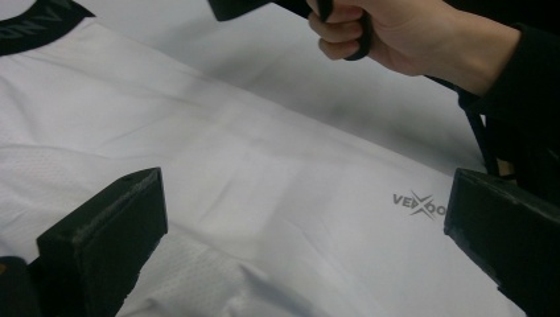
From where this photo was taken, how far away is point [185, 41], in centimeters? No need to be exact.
Approx. 29 cm.
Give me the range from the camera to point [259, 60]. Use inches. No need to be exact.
Approx. 12 in.
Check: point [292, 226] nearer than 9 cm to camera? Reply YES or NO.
NO.
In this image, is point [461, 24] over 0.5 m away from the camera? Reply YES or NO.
NO.
